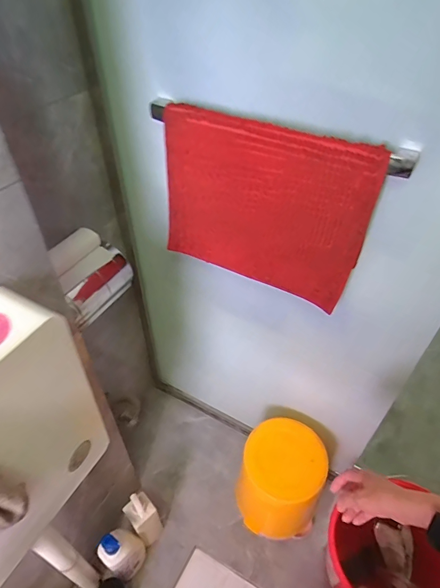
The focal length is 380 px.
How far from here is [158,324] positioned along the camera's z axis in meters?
1.214

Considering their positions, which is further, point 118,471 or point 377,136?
point 118,471

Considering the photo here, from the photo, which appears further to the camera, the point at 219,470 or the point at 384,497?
the point at 219,470

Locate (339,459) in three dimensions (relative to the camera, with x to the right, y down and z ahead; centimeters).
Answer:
(37.2, 51.6, 119.9)

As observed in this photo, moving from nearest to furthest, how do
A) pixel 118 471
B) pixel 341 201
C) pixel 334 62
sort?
pixel 334 62
pixel 341 201
pixel 118 471

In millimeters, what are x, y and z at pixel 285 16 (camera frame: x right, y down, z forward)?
(87, -369, 513)

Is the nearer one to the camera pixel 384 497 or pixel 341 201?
pixel 384 497

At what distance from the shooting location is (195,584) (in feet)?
3.683

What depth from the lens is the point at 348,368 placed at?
97.1 cm

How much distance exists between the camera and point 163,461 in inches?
52.64

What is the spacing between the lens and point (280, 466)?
1031 mm

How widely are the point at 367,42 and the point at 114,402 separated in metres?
1.135

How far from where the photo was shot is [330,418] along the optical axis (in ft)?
3.677

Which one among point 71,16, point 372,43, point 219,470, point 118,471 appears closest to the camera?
point 372,43

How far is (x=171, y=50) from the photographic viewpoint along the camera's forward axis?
2.561ft

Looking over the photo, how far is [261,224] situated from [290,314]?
309mm

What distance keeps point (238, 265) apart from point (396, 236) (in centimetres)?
31.2

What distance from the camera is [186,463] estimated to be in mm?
1350

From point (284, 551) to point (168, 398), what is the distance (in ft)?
2.099

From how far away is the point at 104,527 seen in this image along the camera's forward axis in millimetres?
1057

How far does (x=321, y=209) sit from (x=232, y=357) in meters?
0.602

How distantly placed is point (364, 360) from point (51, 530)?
2.583 feet

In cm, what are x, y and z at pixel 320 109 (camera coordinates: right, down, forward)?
(17.0, -31.0, 64.5)
